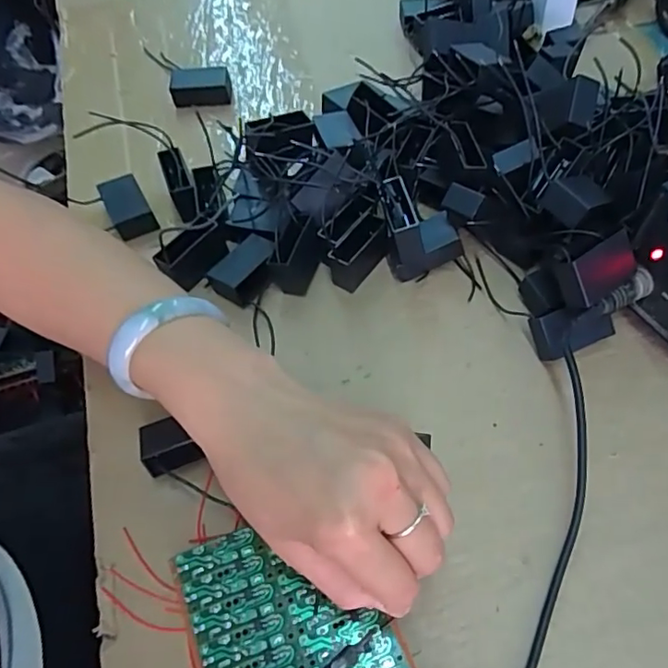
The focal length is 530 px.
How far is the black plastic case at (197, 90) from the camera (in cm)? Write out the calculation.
Edge pixels: (168, 88), (232, 86)
Real size ≈ 5.5 cm
Size in pixels = √((232 − 168)² + (88 − 86)²) = 64 px
Distance from the camera = focal length × real size / size in pixels = 530 × 5.5 / 64 = 45.5 cm
